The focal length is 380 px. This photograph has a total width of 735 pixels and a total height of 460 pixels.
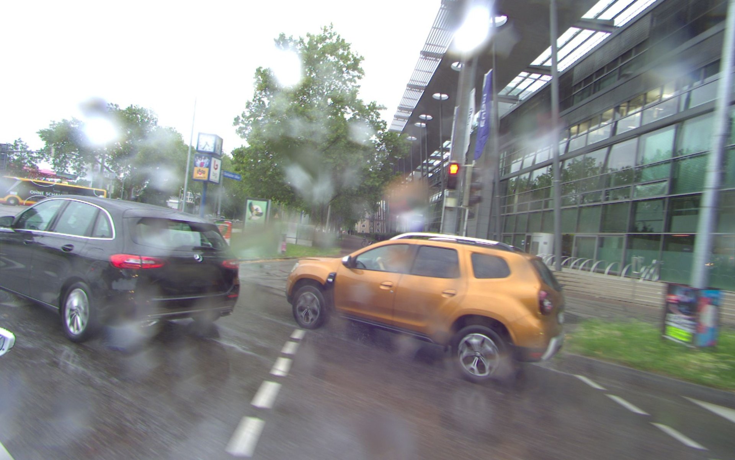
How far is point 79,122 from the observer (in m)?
52.9

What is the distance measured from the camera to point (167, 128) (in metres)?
72.3

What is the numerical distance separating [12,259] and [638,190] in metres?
27.5

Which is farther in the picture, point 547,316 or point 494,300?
point 494,300

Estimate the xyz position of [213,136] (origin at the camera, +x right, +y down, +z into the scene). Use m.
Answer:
(-8.13, -5.19, 19.70)

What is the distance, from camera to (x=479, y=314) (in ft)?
14.7

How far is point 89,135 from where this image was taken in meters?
53.7

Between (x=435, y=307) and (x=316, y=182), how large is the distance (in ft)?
98.7

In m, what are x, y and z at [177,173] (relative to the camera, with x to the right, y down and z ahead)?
(-33.31, -11.15, 65.67)

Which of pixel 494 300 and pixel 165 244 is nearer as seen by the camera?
pixel 165 244

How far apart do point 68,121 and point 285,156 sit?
44.9 m

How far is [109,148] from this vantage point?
57.0m

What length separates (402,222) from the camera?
241 ft

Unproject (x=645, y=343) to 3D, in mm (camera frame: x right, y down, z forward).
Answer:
(4753, 1700, 6485)

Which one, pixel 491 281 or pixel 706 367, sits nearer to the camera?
pixel 491 281

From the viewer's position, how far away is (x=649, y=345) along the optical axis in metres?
6.29

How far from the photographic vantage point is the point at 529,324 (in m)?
4.23

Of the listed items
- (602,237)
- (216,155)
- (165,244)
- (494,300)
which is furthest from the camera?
(602,237)

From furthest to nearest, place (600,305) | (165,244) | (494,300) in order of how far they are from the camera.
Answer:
(600,305)
(494,300)
(165,244)

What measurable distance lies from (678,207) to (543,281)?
137 ft

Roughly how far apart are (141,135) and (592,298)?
218 ft

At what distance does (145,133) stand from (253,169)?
1831 inches

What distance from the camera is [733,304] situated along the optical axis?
1392 centimetres
